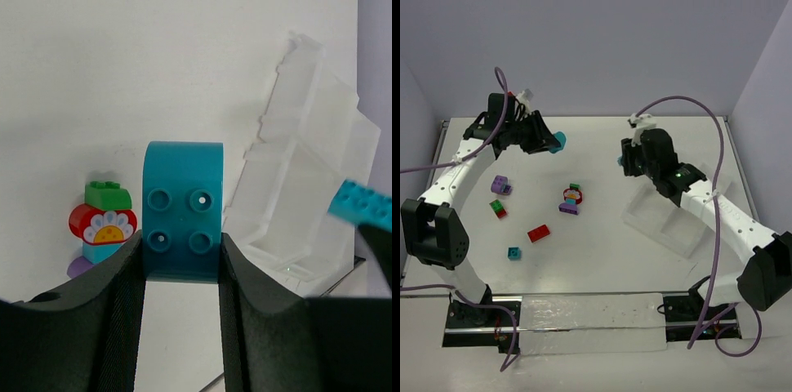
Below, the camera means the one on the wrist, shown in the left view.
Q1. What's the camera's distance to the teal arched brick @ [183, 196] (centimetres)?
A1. 12.3

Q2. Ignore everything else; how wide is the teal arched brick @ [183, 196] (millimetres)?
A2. 31

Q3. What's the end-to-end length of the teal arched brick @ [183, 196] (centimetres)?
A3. 5.7

